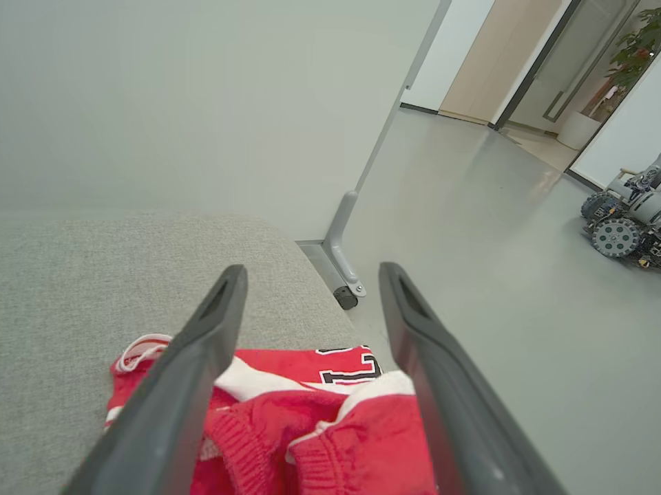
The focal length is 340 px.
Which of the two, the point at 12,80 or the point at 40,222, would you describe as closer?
the point at 40,222

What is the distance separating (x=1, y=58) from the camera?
38.5 centimetres

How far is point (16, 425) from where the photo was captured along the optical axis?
163 mm

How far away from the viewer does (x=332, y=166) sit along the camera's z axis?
2.591 feet

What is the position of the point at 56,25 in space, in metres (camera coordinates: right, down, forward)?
(-0.353, -0.290, 0.395)

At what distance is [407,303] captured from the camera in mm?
93

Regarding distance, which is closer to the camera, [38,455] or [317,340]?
[38,455]

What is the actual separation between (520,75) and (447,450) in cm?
449.9

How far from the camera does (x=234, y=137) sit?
620mm

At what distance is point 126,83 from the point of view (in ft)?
1.56

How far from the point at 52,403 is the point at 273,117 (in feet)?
1.87

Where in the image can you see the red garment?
[335,441]

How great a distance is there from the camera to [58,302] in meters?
0.23

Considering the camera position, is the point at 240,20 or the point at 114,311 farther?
the point at 240,20

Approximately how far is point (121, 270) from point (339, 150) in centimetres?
58.5

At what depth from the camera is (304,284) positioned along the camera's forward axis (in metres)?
0.36

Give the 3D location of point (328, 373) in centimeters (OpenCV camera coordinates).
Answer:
(-0.2, 9.4, 25.4)

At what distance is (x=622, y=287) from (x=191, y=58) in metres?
2.19
